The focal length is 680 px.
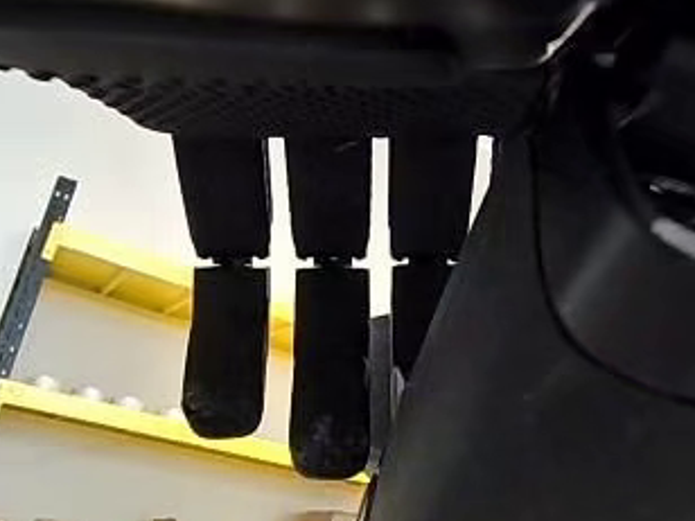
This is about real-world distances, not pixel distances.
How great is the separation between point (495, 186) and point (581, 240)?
0.02 metres

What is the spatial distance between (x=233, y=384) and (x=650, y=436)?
9.6 cm

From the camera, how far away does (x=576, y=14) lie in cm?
6.6

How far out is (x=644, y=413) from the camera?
0.08 meters

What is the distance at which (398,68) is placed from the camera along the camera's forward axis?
0.244ft

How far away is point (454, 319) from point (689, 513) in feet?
0.14

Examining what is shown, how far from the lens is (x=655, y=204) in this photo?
72 millimetres

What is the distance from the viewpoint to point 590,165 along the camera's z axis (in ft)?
0.24

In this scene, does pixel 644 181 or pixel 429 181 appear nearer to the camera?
pixel 644 181

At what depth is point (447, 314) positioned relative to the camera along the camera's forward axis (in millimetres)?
95

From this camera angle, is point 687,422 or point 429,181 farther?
point 429,181

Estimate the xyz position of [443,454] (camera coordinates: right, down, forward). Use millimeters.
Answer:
(14, 29, 100)

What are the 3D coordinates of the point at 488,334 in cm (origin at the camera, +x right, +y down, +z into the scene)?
(1.8, 1.0, 8.7)

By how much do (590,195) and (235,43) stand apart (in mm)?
41

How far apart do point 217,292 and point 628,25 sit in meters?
0.11

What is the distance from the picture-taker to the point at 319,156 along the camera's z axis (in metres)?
0.14

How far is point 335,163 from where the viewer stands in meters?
0.15

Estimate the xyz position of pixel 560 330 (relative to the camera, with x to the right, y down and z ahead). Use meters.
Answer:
(0.025, 0.009, 0.080)

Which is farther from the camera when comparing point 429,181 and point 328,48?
point 429,181

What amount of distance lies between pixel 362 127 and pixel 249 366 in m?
0.08

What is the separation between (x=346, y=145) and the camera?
0.466 ft
